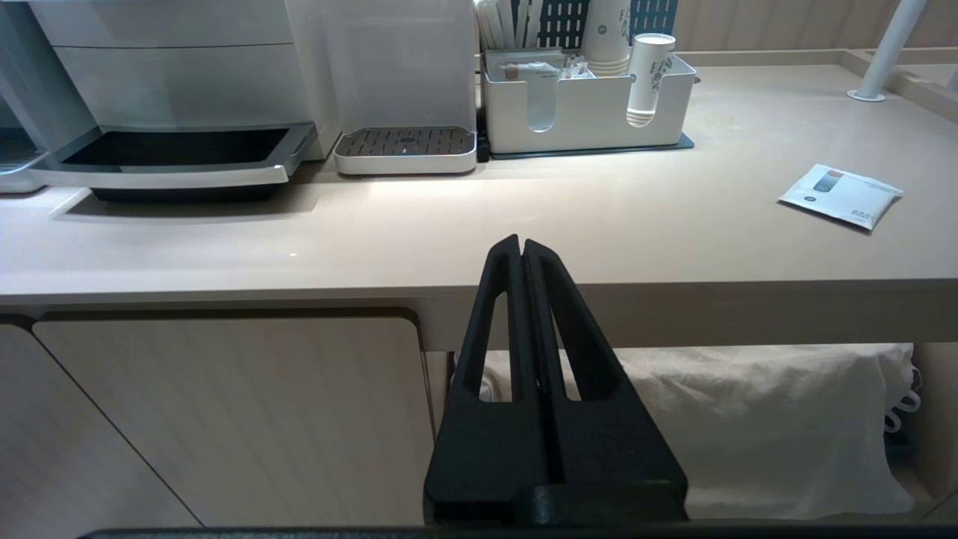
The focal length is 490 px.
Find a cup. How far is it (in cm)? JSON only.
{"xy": [653, 47], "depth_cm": 62.7}
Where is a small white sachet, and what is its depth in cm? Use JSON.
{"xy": [846, 195], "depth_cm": 58.1}
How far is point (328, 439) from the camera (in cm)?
63.2
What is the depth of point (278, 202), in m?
0.603
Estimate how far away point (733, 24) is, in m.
0.970
